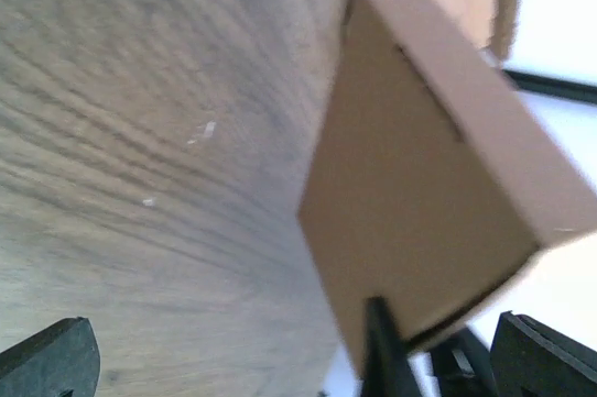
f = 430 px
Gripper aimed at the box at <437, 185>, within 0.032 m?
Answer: nope
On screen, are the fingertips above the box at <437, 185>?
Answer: nope
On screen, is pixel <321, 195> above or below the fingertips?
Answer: above
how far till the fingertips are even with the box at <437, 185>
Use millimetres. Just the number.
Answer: 75
